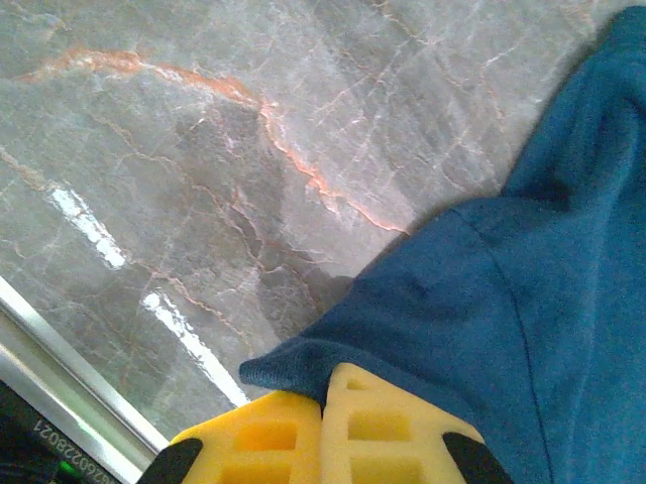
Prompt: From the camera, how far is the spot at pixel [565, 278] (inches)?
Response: 7.3 inches.

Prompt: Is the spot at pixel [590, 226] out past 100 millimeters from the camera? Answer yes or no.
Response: Yes.

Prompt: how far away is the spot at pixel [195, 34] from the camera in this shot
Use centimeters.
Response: 14.3 centimeters.

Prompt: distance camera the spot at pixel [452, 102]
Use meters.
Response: 0.172 meters.

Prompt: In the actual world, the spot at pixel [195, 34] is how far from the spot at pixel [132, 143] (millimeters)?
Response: 46 millimeters.

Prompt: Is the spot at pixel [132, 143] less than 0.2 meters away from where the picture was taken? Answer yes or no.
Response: Yes.

